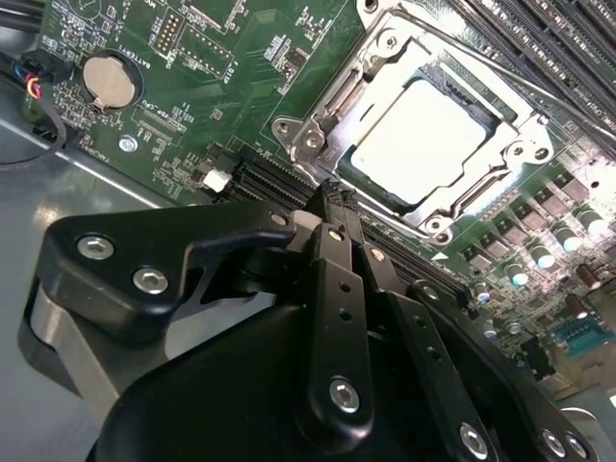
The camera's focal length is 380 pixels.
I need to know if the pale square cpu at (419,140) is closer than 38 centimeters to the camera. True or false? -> True
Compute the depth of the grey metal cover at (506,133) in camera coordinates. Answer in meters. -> It's about 0.149 meters away.
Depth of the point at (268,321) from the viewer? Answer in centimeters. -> Somewhere near 8.0 centimeters.
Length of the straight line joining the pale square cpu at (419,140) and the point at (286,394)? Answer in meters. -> The distance is about 0.117 meters.
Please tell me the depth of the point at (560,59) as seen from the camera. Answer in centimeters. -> I'd say 13.6 centimeters.
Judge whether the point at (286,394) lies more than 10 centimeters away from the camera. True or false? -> False
